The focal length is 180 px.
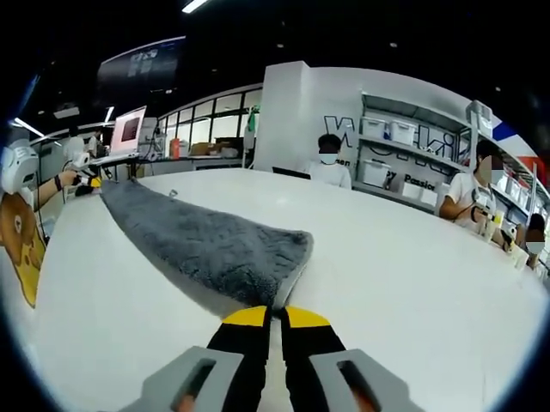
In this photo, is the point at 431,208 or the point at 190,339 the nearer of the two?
the point at 190,339

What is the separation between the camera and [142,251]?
0.638ft

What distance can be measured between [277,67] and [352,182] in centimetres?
240.1

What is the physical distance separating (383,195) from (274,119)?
200.9cm

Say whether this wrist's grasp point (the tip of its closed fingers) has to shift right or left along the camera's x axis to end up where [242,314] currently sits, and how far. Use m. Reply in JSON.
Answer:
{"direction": "left", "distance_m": 0.031}

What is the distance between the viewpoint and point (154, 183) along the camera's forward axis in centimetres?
62.9

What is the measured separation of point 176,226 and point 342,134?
2.615m

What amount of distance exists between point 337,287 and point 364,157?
2493 mm

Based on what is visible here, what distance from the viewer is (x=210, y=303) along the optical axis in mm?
148

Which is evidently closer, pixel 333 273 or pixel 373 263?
pixel 333 273

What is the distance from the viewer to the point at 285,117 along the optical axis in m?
2.523

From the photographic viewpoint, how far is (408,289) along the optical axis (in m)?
0.179

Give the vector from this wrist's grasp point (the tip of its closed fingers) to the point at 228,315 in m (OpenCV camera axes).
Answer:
(-0.054, 0.029, 0.011)

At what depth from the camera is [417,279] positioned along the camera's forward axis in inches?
7.81

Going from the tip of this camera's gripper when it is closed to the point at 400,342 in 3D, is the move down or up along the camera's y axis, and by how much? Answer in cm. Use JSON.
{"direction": "down", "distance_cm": 5.6}

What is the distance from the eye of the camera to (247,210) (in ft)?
1.336

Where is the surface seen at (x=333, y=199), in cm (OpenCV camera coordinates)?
(19.9, -7.2, 61.7)

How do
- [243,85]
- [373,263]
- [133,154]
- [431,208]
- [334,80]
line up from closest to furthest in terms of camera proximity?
[373,263] → [133,154] → [431,208] → [334,80] → [243,85]

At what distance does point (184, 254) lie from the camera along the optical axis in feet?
0.599

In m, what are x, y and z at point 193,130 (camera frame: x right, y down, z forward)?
(-2.428, -2.609, 4.430)

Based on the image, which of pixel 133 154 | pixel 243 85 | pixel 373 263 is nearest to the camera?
pixel 373 263

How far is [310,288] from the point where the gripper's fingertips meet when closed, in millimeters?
65

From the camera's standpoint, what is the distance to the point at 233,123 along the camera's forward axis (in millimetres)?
3738

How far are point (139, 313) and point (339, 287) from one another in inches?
8.21

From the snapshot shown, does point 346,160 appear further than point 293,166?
No

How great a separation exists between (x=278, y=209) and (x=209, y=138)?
4.661 meters

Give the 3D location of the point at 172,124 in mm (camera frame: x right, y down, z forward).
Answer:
(-3460, -3154, 4653)
